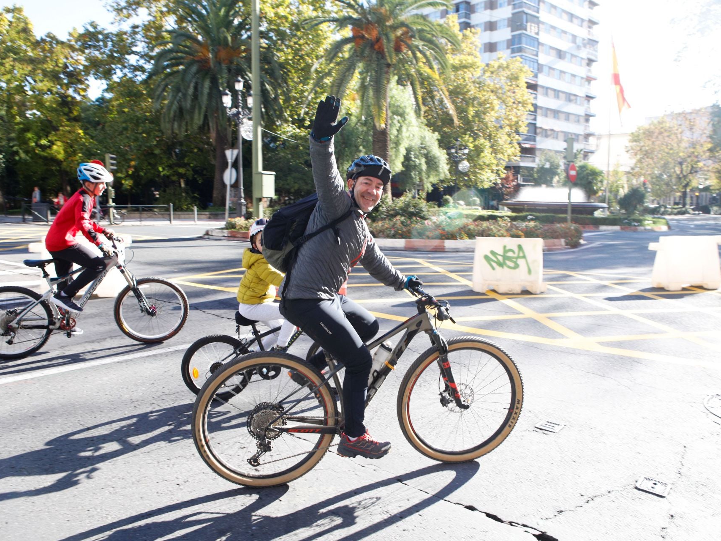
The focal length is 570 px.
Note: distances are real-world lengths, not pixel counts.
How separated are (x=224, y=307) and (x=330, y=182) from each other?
5396 millimetres

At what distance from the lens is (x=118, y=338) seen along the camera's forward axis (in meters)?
6.33

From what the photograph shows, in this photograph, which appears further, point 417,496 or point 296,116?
point 296,116

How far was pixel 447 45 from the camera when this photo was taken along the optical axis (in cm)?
4046

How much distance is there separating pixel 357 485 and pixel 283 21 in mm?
32126

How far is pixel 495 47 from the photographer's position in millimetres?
73717

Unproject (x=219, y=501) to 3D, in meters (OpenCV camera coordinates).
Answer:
(-0.74, 1.21, 3.03)

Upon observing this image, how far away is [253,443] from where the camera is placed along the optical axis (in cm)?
327

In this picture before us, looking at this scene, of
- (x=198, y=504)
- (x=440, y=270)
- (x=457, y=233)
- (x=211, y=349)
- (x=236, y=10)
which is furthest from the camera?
(x=236, y=10)

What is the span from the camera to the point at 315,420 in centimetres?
323

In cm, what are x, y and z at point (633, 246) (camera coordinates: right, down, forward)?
(907, -81, 1888)

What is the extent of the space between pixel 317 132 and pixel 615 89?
46.1 meters

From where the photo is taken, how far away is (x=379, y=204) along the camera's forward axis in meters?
22.2

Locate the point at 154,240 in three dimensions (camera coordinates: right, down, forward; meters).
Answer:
(-6.69, -0.97, 18.74)

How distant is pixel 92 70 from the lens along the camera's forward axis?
1349 inches

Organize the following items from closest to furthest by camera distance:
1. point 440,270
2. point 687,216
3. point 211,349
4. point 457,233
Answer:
point 211,349, point 440,270, point 457,233, point 687,216

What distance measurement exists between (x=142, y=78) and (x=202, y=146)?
5.21 metres

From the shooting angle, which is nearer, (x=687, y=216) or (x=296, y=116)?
(x=296, y=116)

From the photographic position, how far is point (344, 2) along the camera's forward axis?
2059 centimetres

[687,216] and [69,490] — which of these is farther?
[687,216]

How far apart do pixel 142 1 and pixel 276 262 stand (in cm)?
3556

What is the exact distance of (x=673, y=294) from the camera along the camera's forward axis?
943 centimetres

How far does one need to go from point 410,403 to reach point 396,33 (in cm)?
1957
